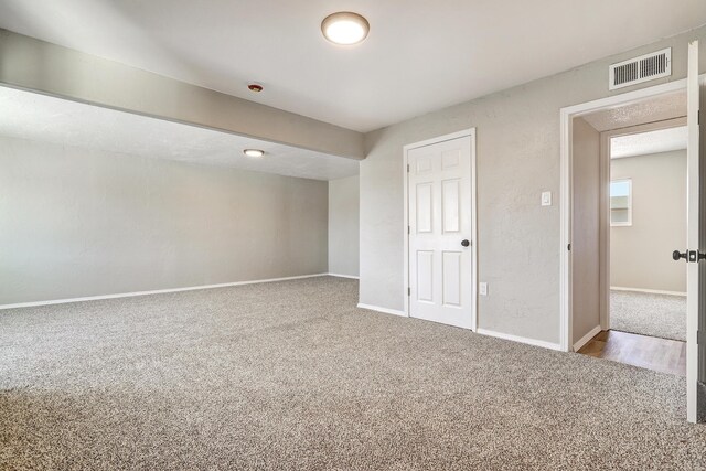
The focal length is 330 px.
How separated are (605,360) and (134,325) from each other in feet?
14.8

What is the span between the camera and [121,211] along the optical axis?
17.9 ft

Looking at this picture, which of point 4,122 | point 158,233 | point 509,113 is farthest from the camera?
point 158,233

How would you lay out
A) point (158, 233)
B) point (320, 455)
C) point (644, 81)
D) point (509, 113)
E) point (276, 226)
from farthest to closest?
point (276, 226) → point (158, 233) → point (509, 113) → point (644, 81) → point (320, 455)

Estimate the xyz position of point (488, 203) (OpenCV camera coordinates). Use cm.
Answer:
(133, -32, 328)

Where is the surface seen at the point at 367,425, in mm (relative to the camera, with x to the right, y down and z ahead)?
(76, 968, 1698)

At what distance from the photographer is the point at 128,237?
218 inches

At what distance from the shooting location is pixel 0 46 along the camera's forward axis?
2.21 metres

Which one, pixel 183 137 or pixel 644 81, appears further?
pixel 183 137

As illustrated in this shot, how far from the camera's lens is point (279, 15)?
2.09 m

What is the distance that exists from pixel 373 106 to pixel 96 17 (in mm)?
2360

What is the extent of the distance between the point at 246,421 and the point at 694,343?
2.36 m

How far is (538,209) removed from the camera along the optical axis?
9.64ft

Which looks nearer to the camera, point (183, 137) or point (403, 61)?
point (403, 61)

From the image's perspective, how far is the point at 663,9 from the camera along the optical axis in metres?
2.02

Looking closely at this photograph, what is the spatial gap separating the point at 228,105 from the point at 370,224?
7.17 feet

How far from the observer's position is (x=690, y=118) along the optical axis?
5.86ft

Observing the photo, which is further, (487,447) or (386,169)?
(386,169)

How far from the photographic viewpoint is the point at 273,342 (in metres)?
3.04

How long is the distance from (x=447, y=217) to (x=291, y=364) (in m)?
2.20

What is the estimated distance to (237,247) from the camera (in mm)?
6785

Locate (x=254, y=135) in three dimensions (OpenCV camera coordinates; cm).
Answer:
(-102, -104, 344)

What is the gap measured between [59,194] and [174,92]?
3500mm
